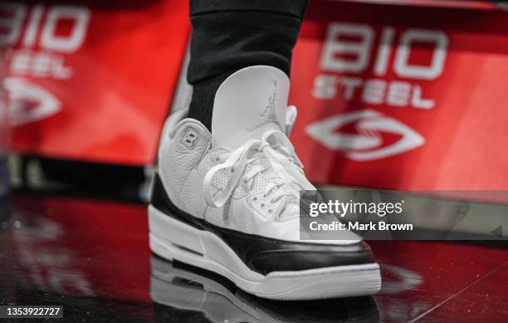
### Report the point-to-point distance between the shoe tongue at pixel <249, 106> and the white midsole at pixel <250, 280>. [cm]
16.3 centimetres

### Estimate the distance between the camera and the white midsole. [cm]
94.1 centimetres

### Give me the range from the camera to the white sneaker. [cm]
96.4 centimetres

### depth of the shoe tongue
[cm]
99.6 centimetres

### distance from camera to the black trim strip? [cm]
93.0 centimetres

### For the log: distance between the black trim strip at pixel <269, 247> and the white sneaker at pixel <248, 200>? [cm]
5.5 centimetres

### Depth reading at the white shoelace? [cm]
97.3 centimetres

